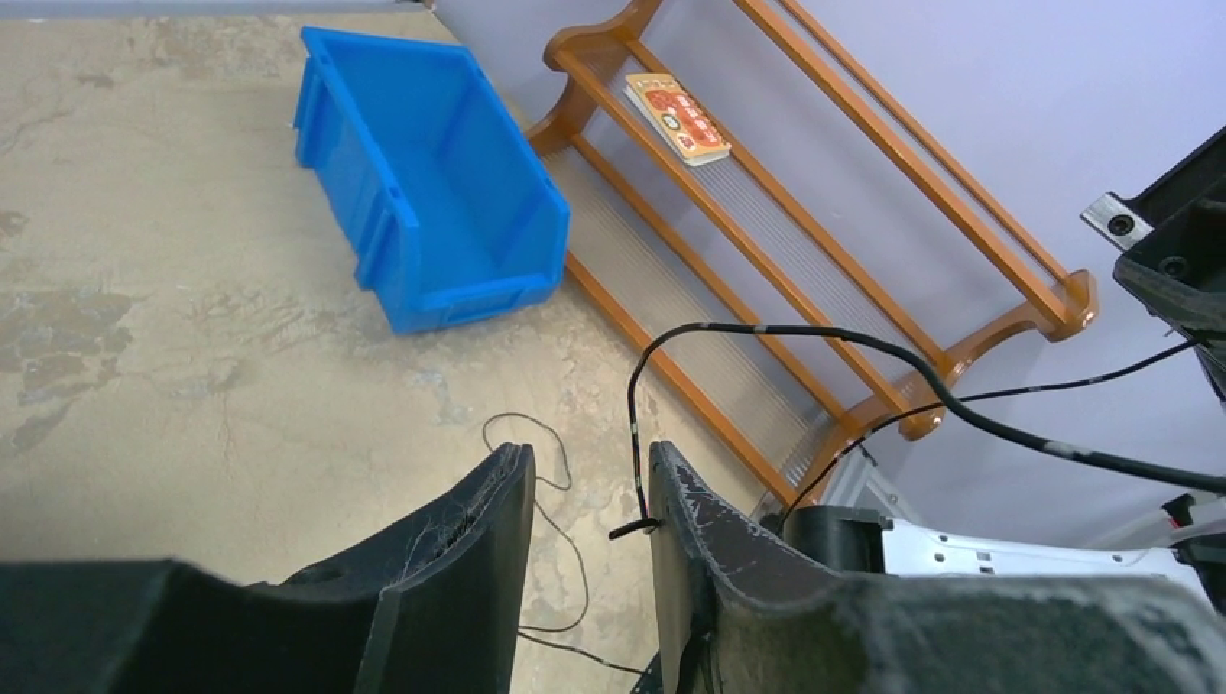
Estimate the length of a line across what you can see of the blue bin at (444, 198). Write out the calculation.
Actual size ≈ 17.4 cm
Edge pixels: (331, 208), (512, 121)
Size in the image = √((512 − 331)² + (208 − 121)²) = 201 px
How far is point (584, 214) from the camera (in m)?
0.719
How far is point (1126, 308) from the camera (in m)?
0.543
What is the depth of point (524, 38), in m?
0.776
